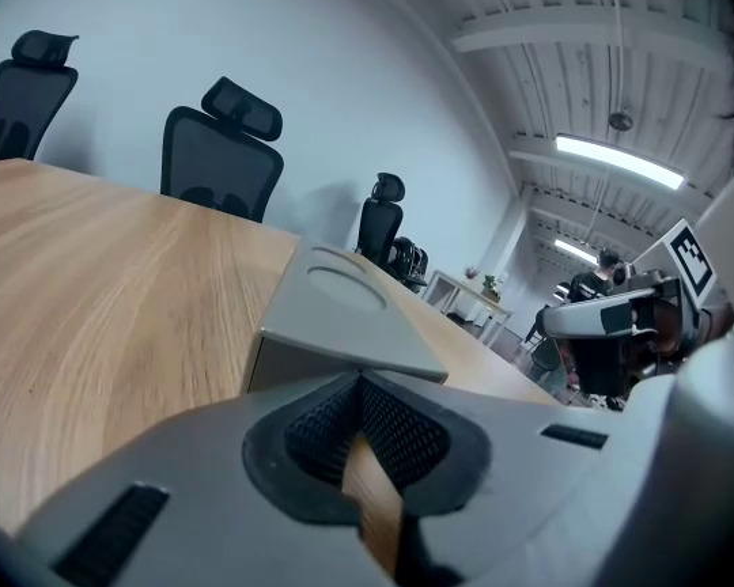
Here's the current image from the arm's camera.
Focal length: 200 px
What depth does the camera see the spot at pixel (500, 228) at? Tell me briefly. Close to 10.2 ft.
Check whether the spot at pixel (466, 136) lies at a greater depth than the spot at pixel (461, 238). no
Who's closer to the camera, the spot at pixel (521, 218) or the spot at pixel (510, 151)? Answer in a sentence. The spot at pixel (510, 151) sits closer.
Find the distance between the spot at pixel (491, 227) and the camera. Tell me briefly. 9.8 ft from the camera.
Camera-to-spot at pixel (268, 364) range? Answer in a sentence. The depth is 0.3 ft.
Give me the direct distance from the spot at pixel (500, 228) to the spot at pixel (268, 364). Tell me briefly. About 13.1 ft apart.
